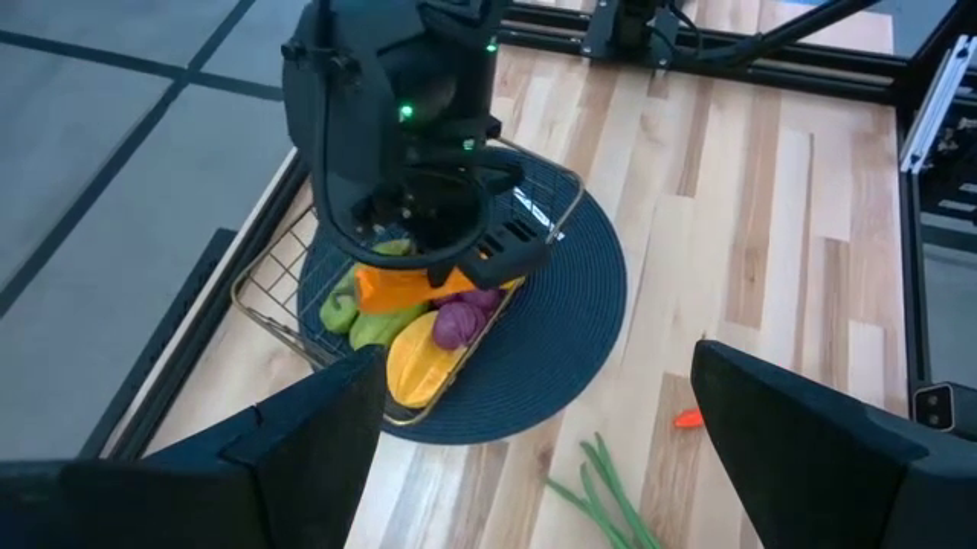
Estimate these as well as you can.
For the fingers to line up with the green fruit at (374, 330), the hand should shift 5.2 inches left.
Looking down the gripper's axis, the fingertips are behind the green fruit at (374, 330) by 14.0 inches.
